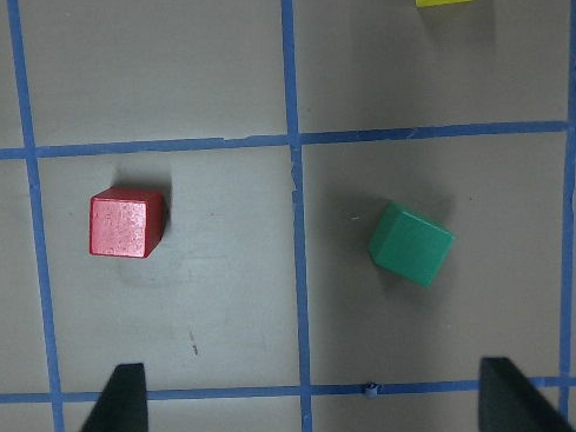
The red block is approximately 6.6 centimeters in width.
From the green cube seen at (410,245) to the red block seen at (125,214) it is 23.7 centimeters.
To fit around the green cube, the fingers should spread 6.0 centimeters.
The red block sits 46.0 centimeters from the camera.
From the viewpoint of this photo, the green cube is 45.0 centimeters away.
